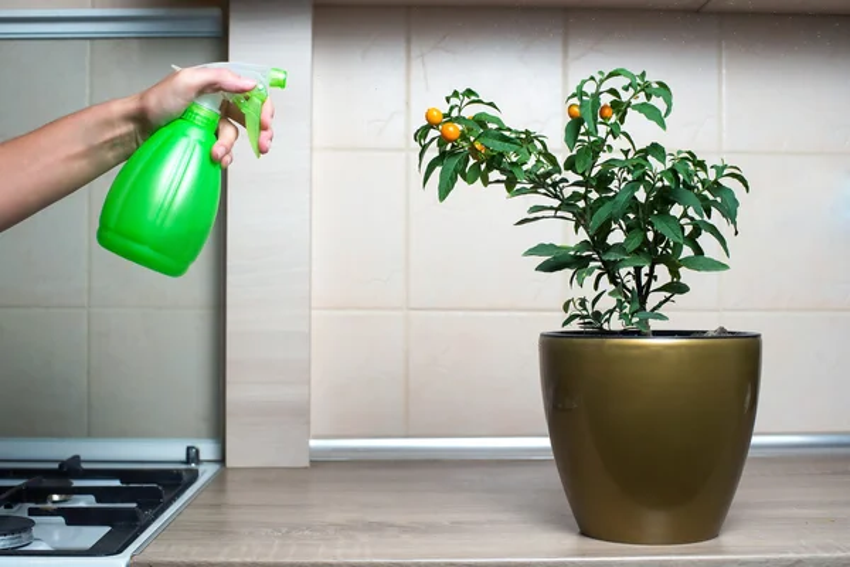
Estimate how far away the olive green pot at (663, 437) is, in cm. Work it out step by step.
Edge pixels: (543, 409), (757, 409)
Physical size ≈ 18.0 cm
Apparent size = 757 - 543 = 214 px
Focal length ≈ 960 px
Distance = focal length * physical size / apparent size = 960 * 18.0 / 214 = 80.7 cm
